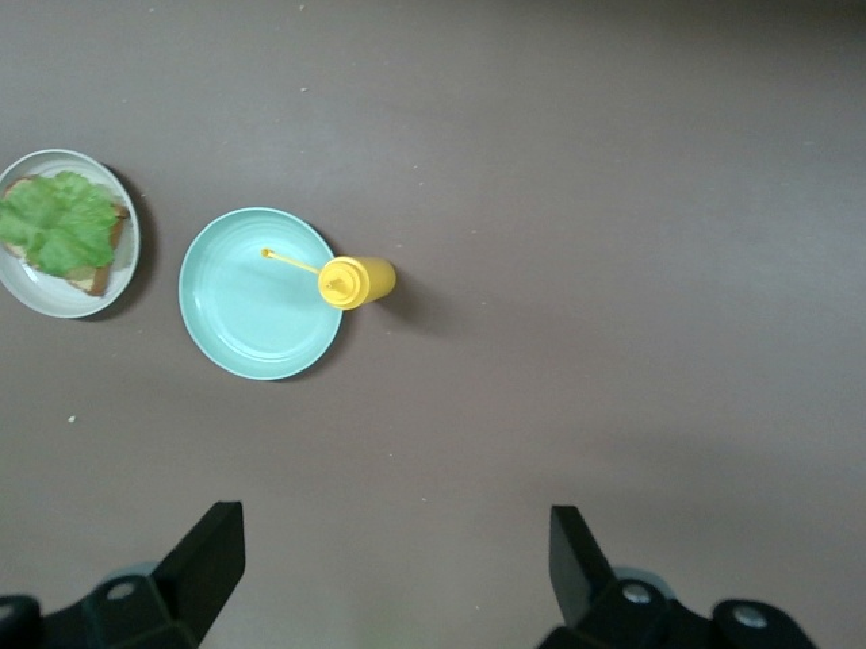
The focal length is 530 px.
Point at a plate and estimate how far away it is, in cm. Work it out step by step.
Pixel: (257, 317)
Endpoints: (247, 209), (268, 379)
Size in pixels = √((268 − 247)² + (379 − 209)²) = 171 px
Actual size ≈ 19.9 cm
Distance from the camera = focal length × actual size / size in pixels = 530 × 19.9 / 171 = 61.7 cm
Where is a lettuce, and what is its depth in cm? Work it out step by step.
Pixel: (61, 217)
Endpoints: (58, 173), (58, 276)
Size in pixels = 276 − 173 = 103 px
Actual size ≈ 12.4 cm
Distance from the camera = focal length × actual size / size in pixels = 530 × 12.4 / 103 = 63.8 cm
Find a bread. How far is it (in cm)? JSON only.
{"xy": [91, 280], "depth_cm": 62.3}
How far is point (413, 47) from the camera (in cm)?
57.1
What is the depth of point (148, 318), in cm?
64.5
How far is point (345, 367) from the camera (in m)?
0.622
